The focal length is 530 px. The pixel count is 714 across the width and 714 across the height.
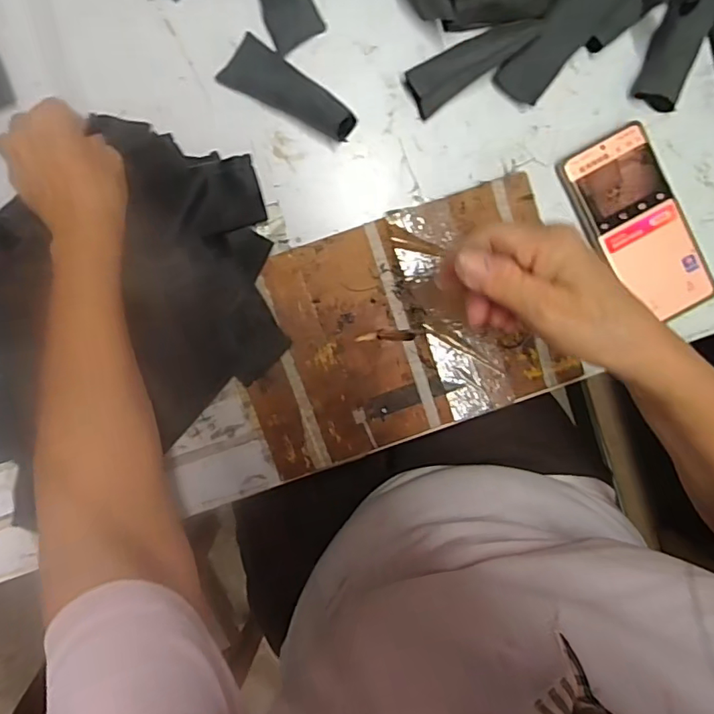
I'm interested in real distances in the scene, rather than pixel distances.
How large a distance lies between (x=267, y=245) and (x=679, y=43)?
362 mm

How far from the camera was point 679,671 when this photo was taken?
0.226 metres

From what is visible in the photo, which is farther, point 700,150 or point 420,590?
point 700,150

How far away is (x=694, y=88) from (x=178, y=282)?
1.447 feet

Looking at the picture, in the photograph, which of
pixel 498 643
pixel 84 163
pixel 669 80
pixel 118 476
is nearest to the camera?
pixel 498 643

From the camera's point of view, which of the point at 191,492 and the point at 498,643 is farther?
the point at 191,492

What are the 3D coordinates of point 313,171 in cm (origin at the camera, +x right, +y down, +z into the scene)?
(-3.5, -15.0, 43.9)

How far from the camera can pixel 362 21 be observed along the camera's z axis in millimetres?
435

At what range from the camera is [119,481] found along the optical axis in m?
0.291

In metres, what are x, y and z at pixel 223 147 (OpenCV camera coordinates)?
(-0.106, -0.167, 0.433)

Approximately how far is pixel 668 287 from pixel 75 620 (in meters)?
0.471

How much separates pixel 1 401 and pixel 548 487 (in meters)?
0.449

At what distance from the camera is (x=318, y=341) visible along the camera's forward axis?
0.437 meters

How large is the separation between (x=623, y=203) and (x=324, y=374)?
281 millimetres

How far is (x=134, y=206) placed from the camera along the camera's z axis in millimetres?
405

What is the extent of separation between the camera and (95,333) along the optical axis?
324 millimetres

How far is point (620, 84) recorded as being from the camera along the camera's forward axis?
0.444 meters

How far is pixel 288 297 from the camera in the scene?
434 mm

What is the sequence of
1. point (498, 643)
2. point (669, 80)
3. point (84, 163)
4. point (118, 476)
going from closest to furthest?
point (498, 643) < point (118, 476) < point (84, 163) < point (669, 80)

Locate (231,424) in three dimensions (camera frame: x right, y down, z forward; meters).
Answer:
(-0.105, 0.057, 0.449)

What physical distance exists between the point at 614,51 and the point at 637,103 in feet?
0.149

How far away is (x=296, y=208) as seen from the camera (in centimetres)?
43.9

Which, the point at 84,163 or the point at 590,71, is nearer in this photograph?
the point at 84,163
